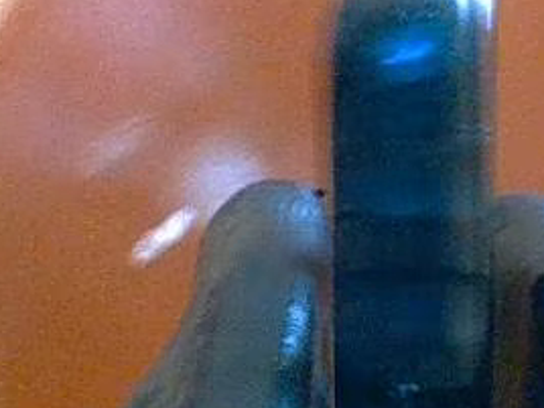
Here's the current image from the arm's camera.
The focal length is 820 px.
[request] Please report the distance between the lens and the point at column 376, row 232. Measure in inches. Reply in plain English.
[reply] Approximately 2.9 in.
[request] Let me know the depth of the point at column 402, row 35. Measure in inches. Reply in plain English.
[reply] 3.0 in from the camera.
[request] how far the point at column 402, row 35 from the point at column 376, row 232
Measure in inches. Reply in plain English.
[reply] About 0.7 in apart.
